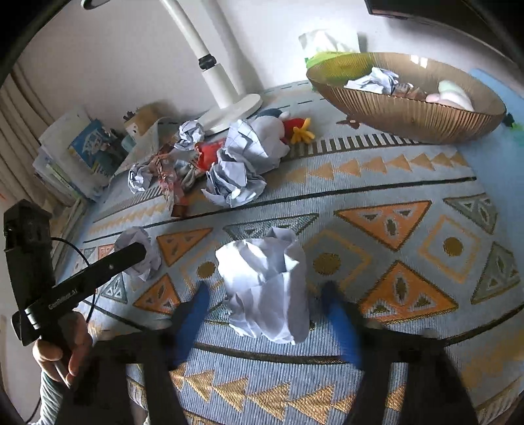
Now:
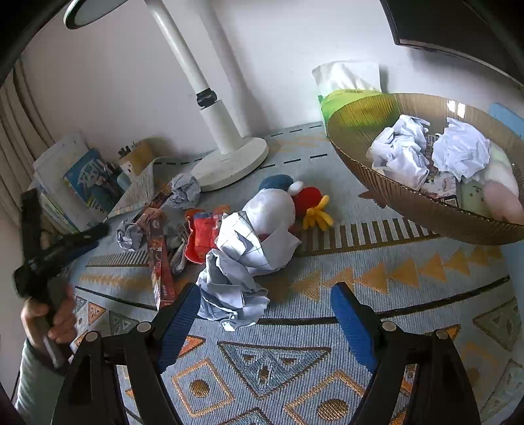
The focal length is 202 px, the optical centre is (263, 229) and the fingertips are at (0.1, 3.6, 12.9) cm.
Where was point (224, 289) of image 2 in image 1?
[231, 167]
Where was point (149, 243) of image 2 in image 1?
[161, 175]
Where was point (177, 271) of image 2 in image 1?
[188, 186]
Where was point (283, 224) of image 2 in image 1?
[276, 134]
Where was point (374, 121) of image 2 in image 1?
[351, 74]
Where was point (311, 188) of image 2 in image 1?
[297, 119]
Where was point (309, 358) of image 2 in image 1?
[302, 222]
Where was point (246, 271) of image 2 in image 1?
[248, 161]
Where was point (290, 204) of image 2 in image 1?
[280, 124]
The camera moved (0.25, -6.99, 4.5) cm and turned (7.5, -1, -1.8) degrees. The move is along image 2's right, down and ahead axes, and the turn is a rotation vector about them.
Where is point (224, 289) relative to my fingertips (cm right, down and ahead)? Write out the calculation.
Same point in image 1: (231, 167)
Lens distortion: small
With the camera's turn undone = (231, 167) rotated by (-7.5, 1, 1.8) degrees = (237, 194)
Shift in y = 194 − 289 = -95 px
Pixels from centre = 194 − 229 = -35 px
Depth = (focal length × move down − pixels from centre × move ahead) / shift = (202 × (-6.99) − (-35) × 4.5) / (-95) = (-1411.98 − (-157.5)) / (-95) = -1254.48 / (-95) = 13.2 cm
Right of the camera ≈ -2.7 cm
Down from the camera ≈ 4.1 cm
From the fingertips = (right, down, depth) − fingertips = (-2.7, 4.1, 13.2) − (0.1, 3.6, 12.9) = (-2.8, 0.5, 0.3) cm
Between the fingers? maybe
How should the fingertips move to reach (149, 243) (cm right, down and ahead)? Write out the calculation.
Same point in image 1: (161, 175)
Lens distortion: too large to triangulate
Depth by eye ≈ 23.0 cm
Right of the camera ≈ -14.7 cm
Down from the camera ≈ 1.7 cm
From the fingertips = (right, down, depth) − fingertips = (-14.7, 1.7, 23.0) − (0.1, 3.6, 12.9) = (-14.8, -1.9, 10.1) cm
Between the fingers? no
